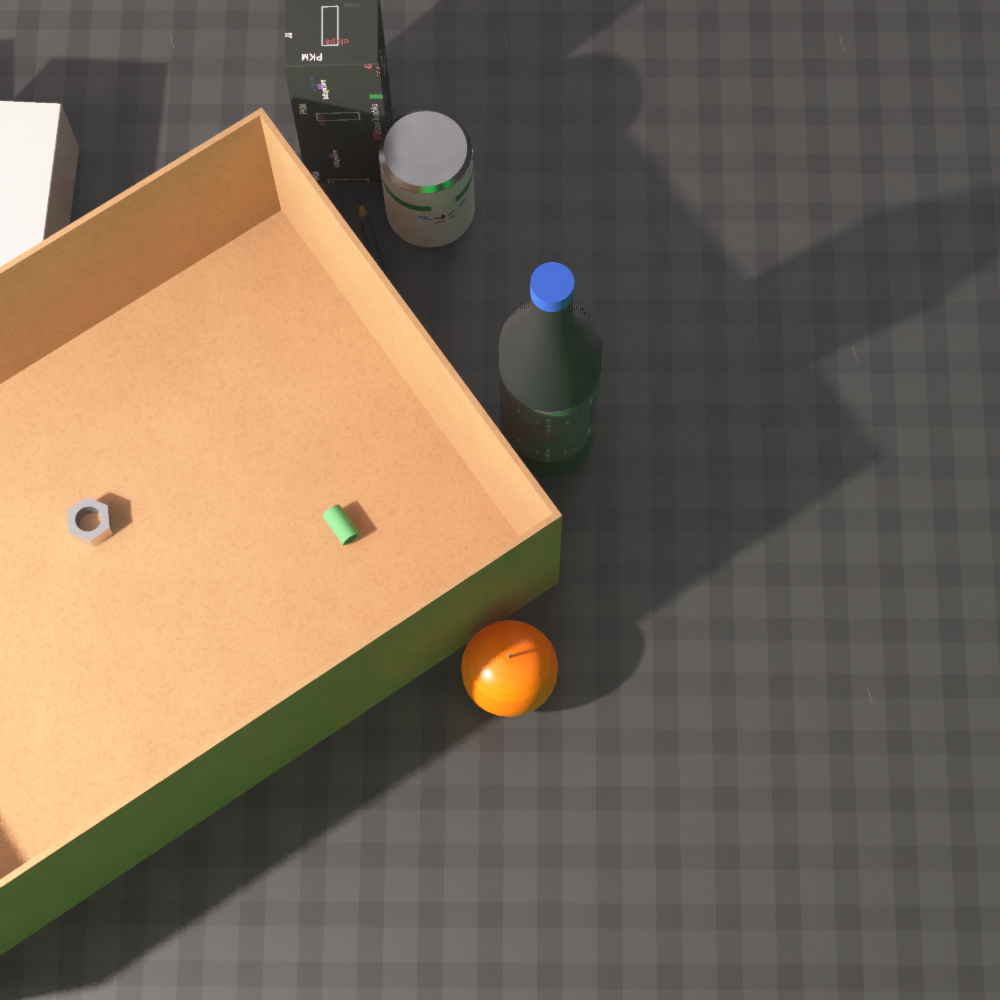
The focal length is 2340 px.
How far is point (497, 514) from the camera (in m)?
1.864
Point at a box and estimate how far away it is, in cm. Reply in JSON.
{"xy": [338, 86], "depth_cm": 180.3}
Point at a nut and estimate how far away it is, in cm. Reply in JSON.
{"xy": [80, 513], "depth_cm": 185.7}
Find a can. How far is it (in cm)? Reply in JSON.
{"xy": [427, 177], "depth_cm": 184.0}
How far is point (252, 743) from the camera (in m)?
1.693
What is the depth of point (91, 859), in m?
1.690
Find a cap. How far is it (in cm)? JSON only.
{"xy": [341, 524], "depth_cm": 184.6}
